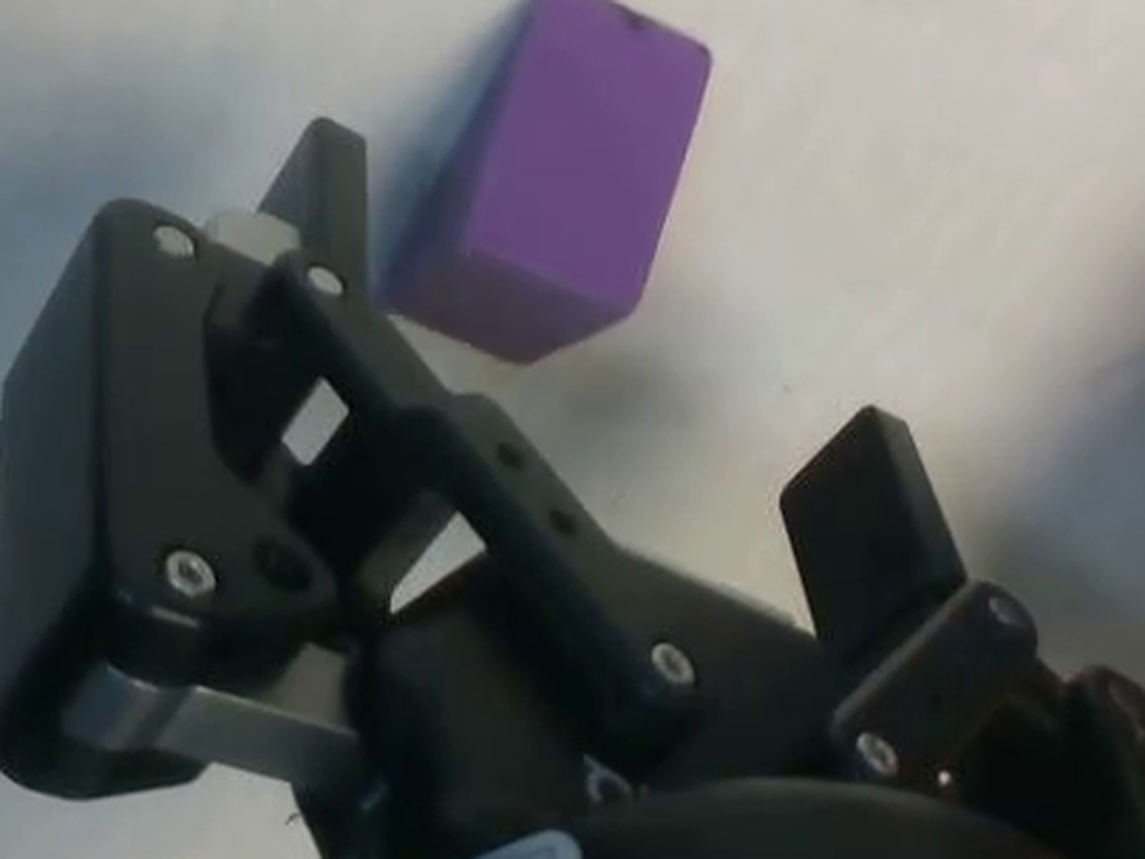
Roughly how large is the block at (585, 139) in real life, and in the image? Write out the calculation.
Real size ~ 5.6 cm
Edges: (481, 347), (645, 20)
Apparent size = sqrt((645 - 481)**2 + (347 - 20)**2) = 366 px
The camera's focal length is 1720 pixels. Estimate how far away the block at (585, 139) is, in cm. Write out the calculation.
Depth = focal length * real size / apparent size = 1720 * 5.6 / 366 = 26.3 cm
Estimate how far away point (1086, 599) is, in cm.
32.0
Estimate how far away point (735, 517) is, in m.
0.308
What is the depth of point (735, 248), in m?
0.275
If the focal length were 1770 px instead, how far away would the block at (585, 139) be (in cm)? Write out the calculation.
Depth = focal length * real size / apparent size = 1770 * 5.6 / 366 = 27.1 cm
